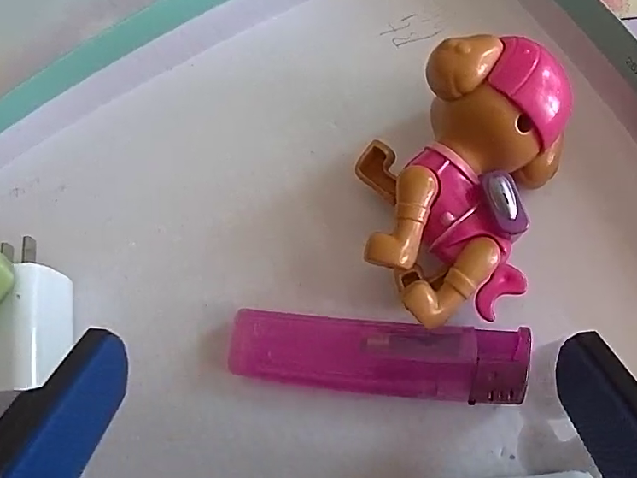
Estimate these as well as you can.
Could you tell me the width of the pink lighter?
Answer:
about 1.9 centimetres
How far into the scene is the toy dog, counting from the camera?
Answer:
about 12.9 centimetres
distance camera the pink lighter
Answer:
about 12.8 centimetres
